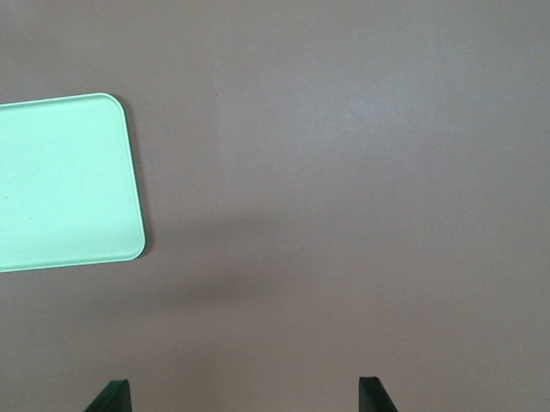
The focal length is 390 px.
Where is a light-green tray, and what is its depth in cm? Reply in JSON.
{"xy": [42, 187], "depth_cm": 63.0}
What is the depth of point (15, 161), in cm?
62.2
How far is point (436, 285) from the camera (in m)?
0.643
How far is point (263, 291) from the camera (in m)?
0.656
